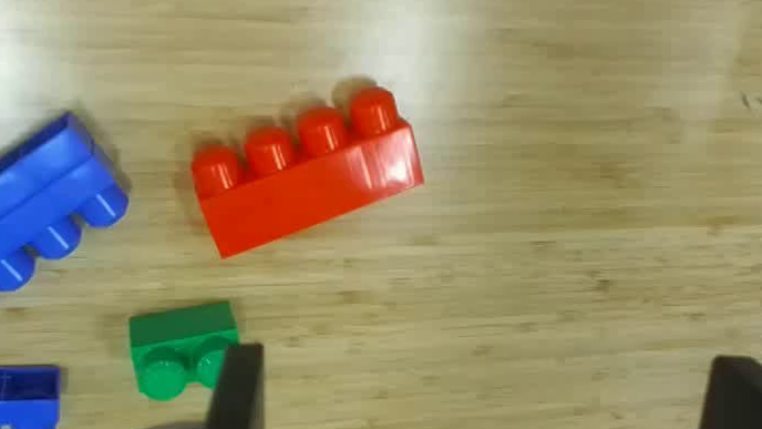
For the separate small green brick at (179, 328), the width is 6.2 cm.
